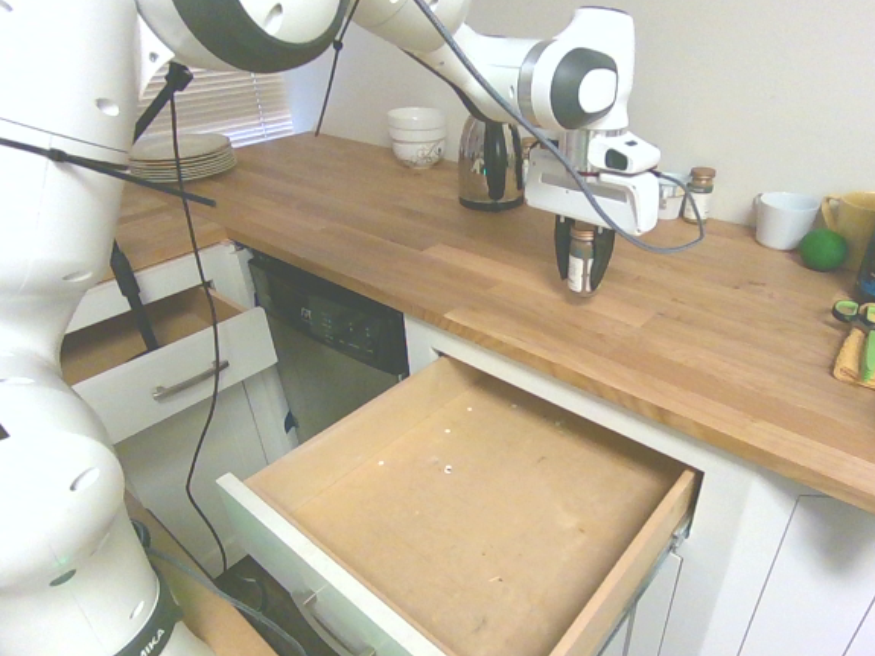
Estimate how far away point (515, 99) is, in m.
0.669
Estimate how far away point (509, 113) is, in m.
0.692
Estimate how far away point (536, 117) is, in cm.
66.9
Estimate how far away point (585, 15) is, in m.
0.669
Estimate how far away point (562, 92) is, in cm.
63.1
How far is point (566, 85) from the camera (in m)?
0.629
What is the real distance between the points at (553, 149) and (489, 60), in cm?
17.4
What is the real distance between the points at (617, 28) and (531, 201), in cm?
25.4
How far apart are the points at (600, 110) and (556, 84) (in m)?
0.068
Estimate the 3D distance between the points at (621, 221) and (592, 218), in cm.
4.5
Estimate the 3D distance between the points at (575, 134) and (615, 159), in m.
0.059
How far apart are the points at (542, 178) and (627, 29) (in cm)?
21.6
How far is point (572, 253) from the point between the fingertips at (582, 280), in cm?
4.2
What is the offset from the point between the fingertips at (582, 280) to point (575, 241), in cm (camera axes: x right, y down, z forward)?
-1.1, -5.6, -1.1
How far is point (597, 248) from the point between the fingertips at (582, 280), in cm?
6.7
